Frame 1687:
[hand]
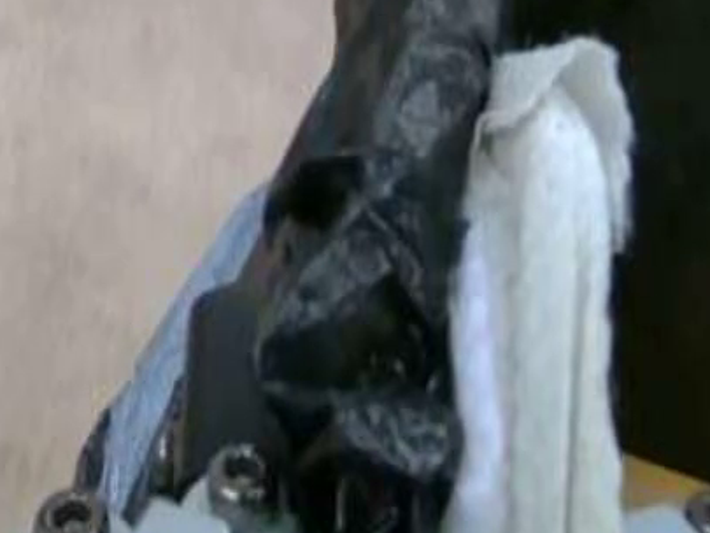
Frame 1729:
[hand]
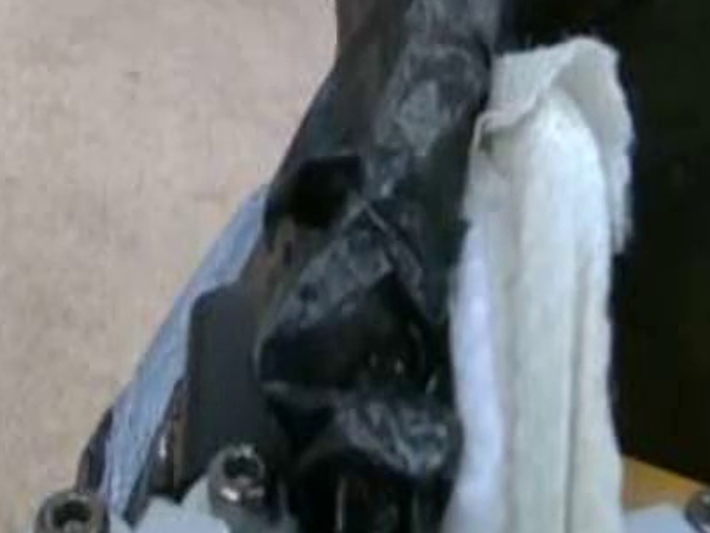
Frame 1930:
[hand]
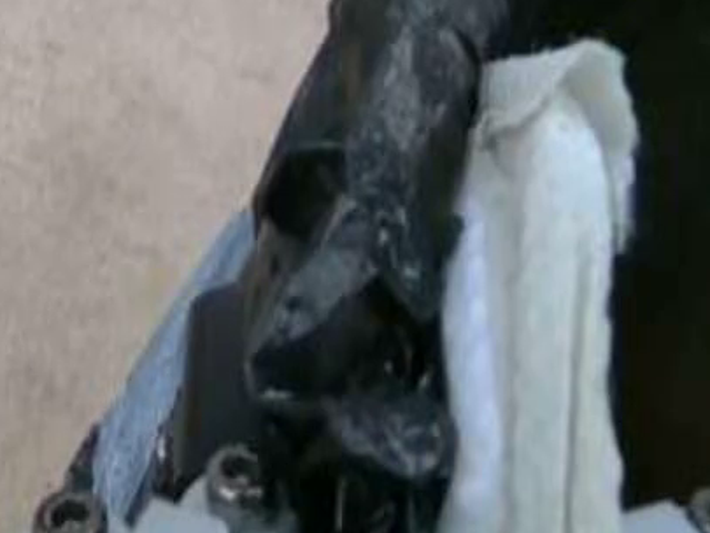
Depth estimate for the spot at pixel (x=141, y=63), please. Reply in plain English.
The distance between the lens and the spot at pixel (x=141, y=63) is 88.4 centimetres.

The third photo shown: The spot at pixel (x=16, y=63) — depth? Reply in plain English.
The camera depth at the spot at pixel (x=16, y=63) is 79.0 centimetres.

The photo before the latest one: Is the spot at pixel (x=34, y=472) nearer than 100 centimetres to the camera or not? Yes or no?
Yes.

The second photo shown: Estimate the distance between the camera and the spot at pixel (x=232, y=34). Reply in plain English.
The camera depth at the spot at pixel (x=232, y=34) is 126.5 centimetres.

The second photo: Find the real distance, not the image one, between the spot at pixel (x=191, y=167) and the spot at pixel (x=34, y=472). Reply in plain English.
Measured in 3D, the distance from the spot at pixel (x=191, y=167) to the spot at pixel (x=34, y=472) is 41.7 centimetres.

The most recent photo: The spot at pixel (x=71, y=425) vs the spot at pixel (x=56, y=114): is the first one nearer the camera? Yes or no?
Yes.

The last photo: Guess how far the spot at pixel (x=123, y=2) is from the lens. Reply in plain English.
The spot at pixel (x=123, y=2) sits 92.8 centimetres from the camera.

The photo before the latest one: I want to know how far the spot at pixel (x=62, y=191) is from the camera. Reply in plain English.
The range from the camera to the spot at pixel (x=62, y=191) is 87.3 centimetres.

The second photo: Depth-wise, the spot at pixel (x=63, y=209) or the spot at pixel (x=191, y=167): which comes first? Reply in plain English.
From the camera's viewpoint, the closer of the spot at pixel (x=63, y=209) and the spot at pixel (x=191, y=167) is the spot at pixel (x=63, y=209).

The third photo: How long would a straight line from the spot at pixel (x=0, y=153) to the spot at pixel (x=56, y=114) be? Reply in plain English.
The estimated distance from the spot at pixel (x=56, y=114) to the spot at pixel (x=0, y=153) is 7.4 centimetres.

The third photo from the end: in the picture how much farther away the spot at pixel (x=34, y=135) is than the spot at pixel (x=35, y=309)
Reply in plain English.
The spot at pixel (x=34, y=135) is farther from the camera than the spot at pixel (x=35, y=309) by 13.0 centimetres.

